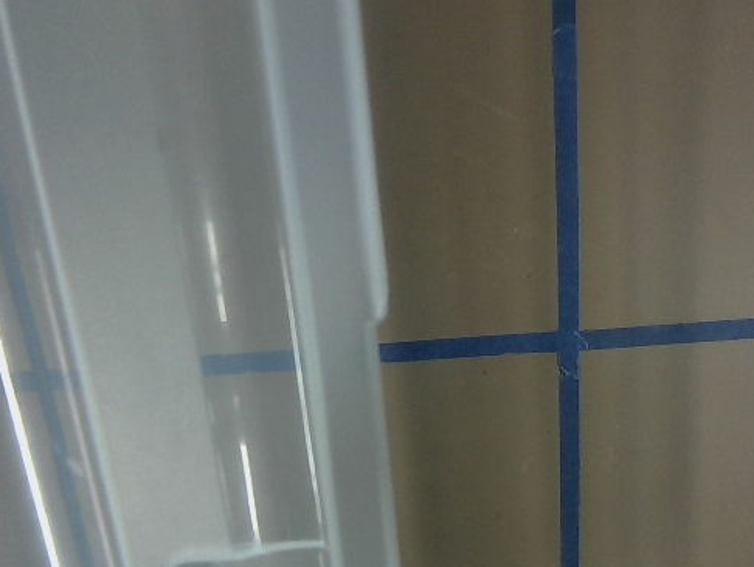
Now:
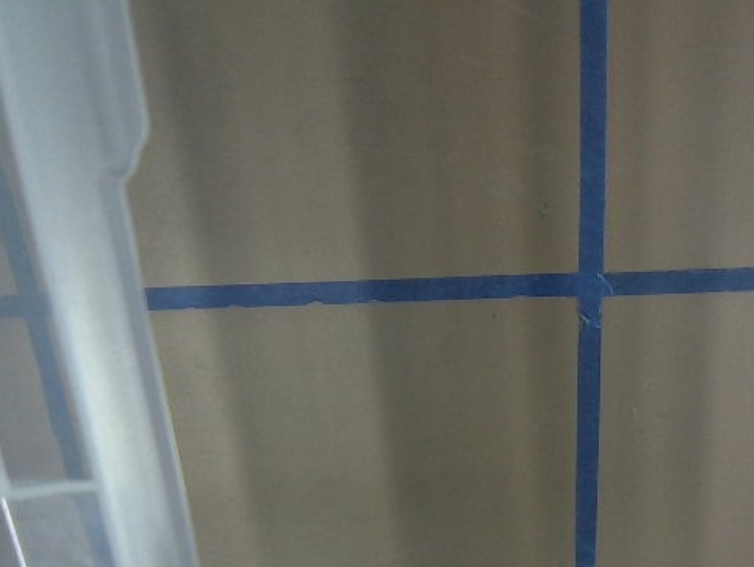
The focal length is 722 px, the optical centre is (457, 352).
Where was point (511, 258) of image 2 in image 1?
[500, 320]
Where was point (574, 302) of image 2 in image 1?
[555, 356]
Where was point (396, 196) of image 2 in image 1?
[399, 270]
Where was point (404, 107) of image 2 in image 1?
[405, 195]
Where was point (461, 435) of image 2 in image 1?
[458, 478]
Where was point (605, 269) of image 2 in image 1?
[581, 327]
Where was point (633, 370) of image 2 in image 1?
[607, 413]
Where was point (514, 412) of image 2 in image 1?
[505, 455]
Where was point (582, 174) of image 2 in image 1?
[559, 248]
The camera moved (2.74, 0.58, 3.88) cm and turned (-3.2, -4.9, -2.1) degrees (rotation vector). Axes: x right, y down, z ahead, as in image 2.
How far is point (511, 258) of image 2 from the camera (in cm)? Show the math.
Same point in image 1: (500, 320)
Lens distortion: small
With the camera's turn undone = (500, 320) rotated by (3.2, 4.9, 2.1) degrees = (565, 282)
Parallax in x = 565 - 511 = 54 px
Pixels from centre = 565 - 457 = 108 px
Depth = (focal length × move right - pixels from centre × move ahead) / parallax = (722 × 2.74 - 108 × 3.88) / 54 = (1978.28 - 419.04) / 54 = 1559.24 / 54 = 28.9 cm
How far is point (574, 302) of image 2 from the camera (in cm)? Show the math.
Same point in image 1: (555, 356)
Lens distortion: small
With the camera's turn undone = (555, 356) rotated by (3.2, 4.9, 2.1) degrees = (619, 320)
Parallax in x = 619 - 574 = 45 px
Pixels from centre = 619 - 457 = 162 px
Depth = (focal length × move right - pixels from centre × move ahead) / parallax = (722 × 2.74 - 162 × 3.88) / 45 = (1978.28 - 628.56) / 45 = 1349.72 / 45 = 30.0 cm
